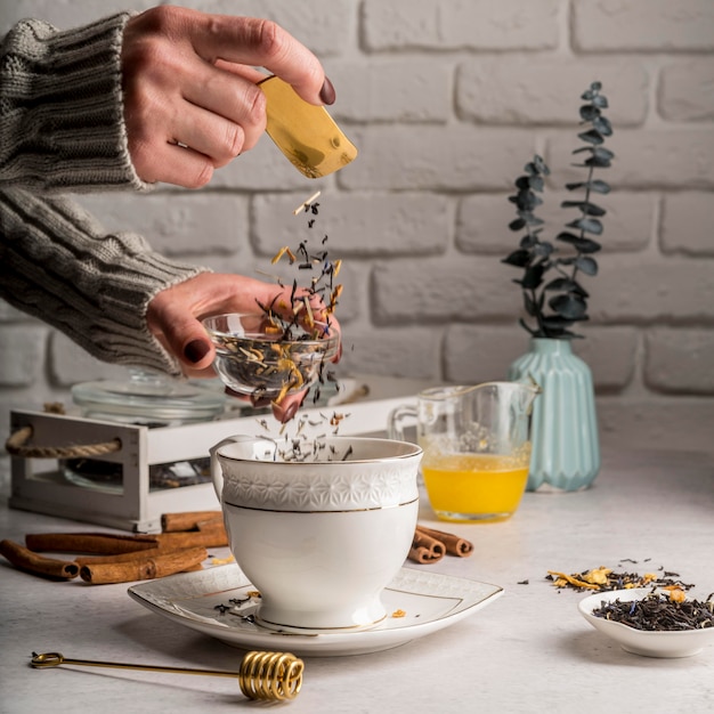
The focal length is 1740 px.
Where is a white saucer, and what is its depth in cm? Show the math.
Pixel: (238, 626)
Edge pixels: (129, 592), (499, 595)
Apparent size = √((499 - 129)² + (595 - 592)²) = 370 px
Real size ≈ 17.8 cm
Depth = focal length · real size / apparent size = 1740 · 17.8 / 370 = 83.7 cm
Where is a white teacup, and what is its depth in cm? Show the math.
Pixel: (318, 525)
Edge pixels: (216, 445), (389, 579)
Apparent size = √((389 - 216)² + (579 - 445)²) = 219 px
Real size ≈ 10.2 cm
Depth = focal length · real size / apparent size = 1740 · 10.2 / 219 = 81.0 cm
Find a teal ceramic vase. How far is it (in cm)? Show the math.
Pixel: (560, 416)
Edge pixels: (550, 339), (569, 491)
Apparent size = √((569 - 550)² + (491 - 339)²) = 153 px
Real size ≈ 10.4 cm
Depth = focal length · real size / apparent size = 1740 · 10.4 / 153 = 118.3 cm
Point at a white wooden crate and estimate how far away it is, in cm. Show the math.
Pixel: (139, 459)
Edge pixels: (13, 486), (410, 400)
Apparent size = √((410 - 13)² + (486 - 400)²) = 406 px
Real size ≈ 24.9 cm
Depth = focal length · real size / apparent size = 1740 · 24.9 / 406 = 106.7 cm
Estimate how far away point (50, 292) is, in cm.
113.4
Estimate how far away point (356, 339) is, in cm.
136.0
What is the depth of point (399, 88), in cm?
134.9
